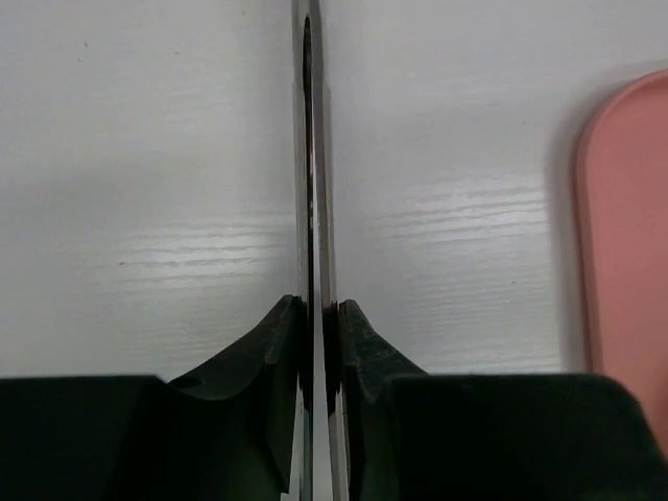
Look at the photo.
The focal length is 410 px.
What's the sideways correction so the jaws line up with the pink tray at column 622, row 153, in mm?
For the pink tray at column 622, row 153: 118 mm to the right.
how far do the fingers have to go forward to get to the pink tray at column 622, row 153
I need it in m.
About 0.049 m, forward only.
